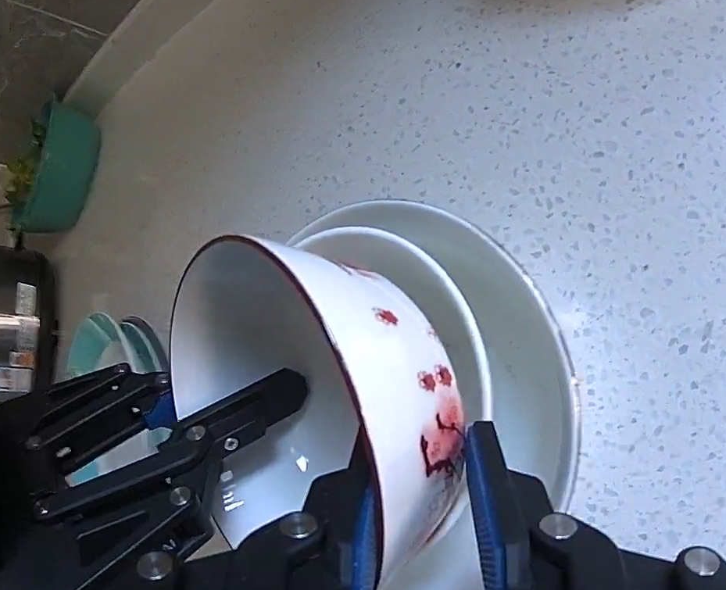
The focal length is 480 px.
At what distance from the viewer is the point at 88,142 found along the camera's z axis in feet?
1.772

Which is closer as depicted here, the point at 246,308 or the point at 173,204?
the point at 246,308

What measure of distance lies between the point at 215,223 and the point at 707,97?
1.037ft

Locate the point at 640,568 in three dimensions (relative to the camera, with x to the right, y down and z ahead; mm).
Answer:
(46, 47, 62)

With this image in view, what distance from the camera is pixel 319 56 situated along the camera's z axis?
11.65 inches

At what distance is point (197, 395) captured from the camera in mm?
179

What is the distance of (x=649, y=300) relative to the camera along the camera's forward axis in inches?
6.37

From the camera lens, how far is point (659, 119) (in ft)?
0.537

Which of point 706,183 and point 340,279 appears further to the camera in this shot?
point 706,183

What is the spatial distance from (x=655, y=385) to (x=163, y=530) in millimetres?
176

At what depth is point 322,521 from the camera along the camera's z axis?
7.9 cm

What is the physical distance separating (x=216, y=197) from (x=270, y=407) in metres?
0.222

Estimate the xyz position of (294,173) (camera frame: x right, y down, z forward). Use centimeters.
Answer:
(-4.4, -7.6, 29.2)

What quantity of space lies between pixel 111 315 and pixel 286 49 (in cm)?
31.5

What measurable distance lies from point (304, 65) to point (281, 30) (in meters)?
0.057

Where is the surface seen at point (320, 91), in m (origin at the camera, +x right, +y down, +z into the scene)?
(-0.030, -0.130, 0.289)

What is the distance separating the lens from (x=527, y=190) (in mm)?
198

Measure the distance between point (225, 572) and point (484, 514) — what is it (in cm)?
4.9

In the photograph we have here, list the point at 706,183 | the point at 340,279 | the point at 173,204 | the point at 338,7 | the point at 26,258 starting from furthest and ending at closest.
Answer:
the point at 26,258 > the point at 173,204 > the point at 338,7 > the point at 706,183 > the point at 340,279

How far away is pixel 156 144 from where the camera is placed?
0.433m

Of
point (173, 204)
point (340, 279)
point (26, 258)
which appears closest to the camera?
point (340, 279)

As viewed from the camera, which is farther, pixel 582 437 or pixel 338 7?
pixel 338 7

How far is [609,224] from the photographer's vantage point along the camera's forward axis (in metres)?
0.175
